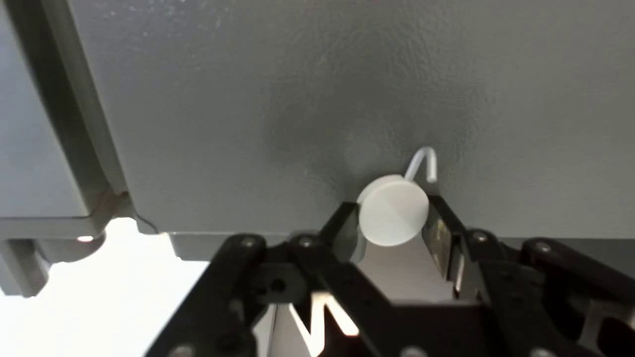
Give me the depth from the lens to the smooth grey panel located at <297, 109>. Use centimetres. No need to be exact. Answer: Around 14 centimetres.
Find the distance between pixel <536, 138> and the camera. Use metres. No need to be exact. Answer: Close to 0.15 metres.
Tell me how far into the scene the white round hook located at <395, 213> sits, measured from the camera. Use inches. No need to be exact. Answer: Estimated at 6 inches.
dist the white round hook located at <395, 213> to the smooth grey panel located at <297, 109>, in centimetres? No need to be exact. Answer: About 6 centimetres, straight-line.
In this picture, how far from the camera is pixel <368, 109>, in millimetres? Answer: About 144 millimetres from the camera.
